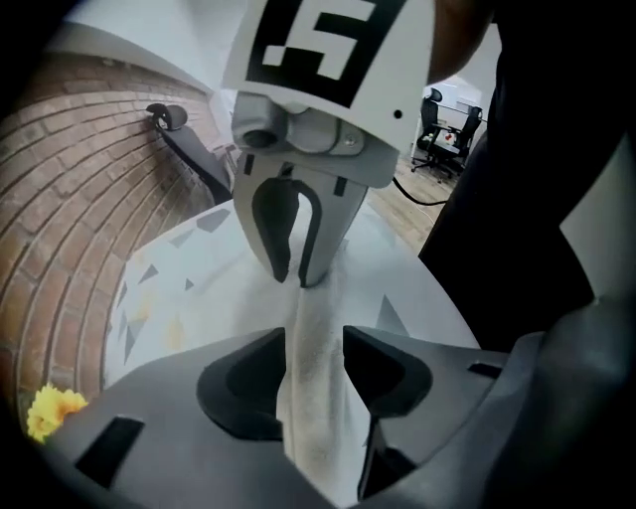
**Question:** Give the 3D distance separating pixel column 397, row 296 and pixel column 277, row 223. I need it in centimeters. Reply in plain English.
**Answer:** Close to 14.5 centimeters.

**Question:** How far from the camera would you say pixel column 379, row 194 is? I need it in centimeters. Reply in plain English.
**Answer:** I'd estimate 145.3 centimeters.

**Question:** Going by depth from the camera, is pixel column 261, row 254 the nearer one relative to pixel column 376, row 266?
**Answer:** Yes

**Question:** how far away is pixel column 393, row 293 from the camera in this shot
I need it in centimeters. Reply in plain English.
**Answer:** Close to 14.8 centimeters.

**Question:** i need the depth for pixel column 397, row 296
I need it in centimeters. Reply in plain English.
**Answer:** Depth: 14.6 centimeters.

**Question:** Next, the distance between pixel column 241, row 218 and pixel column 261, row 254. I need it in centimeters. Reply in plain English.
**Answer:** Roughly 3.9 centimeters.

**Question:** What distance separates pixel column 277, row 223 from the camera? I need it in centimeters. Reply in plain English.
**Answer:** 13.6 centimeters, roughly.

